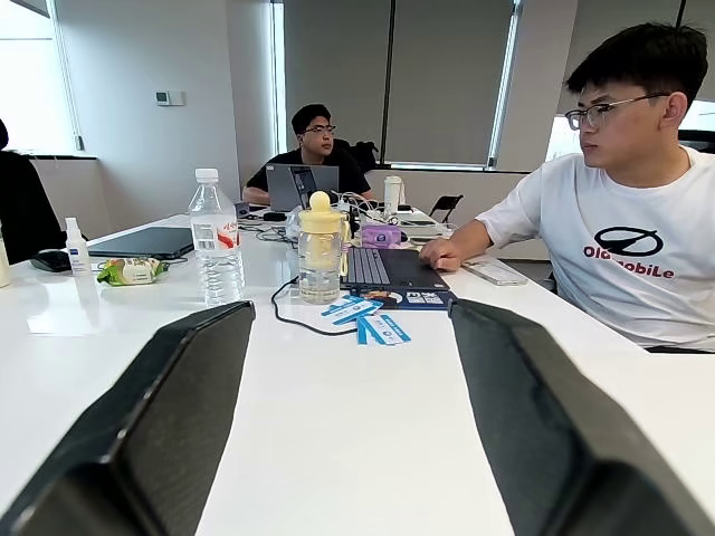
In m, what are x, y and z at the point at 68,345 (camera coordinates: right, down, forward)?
(-0.382, 0.076, 0.449)

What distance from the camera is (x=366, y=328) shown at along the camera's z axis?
0.530 m

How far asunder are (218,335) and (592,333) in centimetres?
65.9

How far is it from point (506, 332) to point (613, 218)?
2.849ft

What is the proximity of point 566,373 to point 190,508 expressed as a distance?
0.076 m

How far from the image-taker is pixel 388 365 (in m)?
0.443

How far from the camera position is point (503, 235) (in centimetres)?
95.2

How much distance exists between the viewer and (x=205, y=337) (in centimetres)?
7.3

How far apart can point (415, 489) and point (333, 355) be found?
0.213 m

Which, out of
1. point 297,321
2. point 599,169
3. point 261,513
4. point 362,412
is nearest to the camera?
point 261,513

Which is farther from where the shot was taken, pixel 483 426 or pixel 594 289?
pixel 594 289

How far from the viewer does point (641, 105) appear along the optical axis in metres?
0.605

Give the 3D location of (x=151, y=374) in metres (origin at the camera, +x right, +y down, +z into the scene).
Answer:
(-0.036, 0.015, 0.060)

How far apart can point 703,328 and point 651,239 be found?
242 mm

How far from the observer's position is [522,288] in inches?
30.06

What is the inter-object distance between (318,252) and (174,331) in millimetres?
532

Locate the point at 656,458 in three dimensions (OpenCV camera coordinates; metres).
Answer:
(0.043, 0.024, 0.048)

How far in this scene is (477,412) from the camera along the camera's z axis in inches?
3.38

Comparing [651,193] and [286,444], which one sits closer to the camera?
[286,444]

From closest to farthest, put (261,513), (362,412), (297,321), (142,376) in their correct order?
(142,376) < (261,513) < (362,412) < (297,321)

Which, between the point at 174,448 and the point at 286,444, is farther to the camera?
the point at 286,444

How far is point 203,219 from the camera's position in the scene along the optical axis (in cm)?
52.9

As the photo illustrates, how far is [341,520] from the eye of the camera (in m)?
0.249
